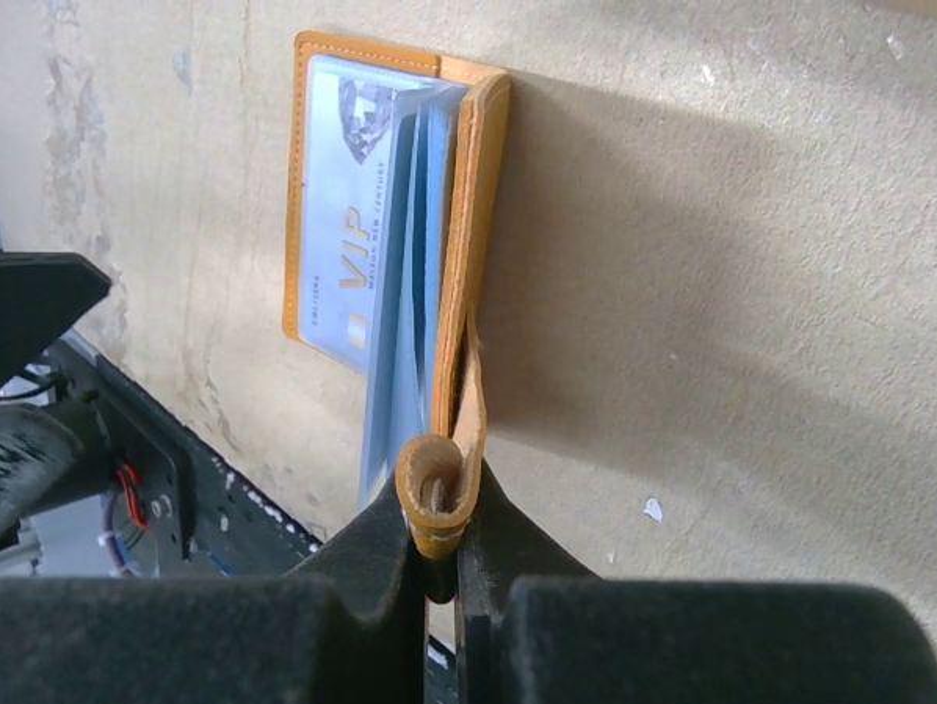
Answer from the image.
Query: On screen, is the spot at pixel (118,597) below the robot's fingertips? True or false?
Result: True.
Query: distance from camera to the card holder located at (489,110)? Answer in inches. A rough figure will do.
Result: 6 inches.
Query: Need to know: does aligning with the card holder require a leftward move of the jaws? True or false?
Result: False.
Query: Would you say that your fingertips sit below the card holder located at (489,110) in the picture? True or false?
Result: True.
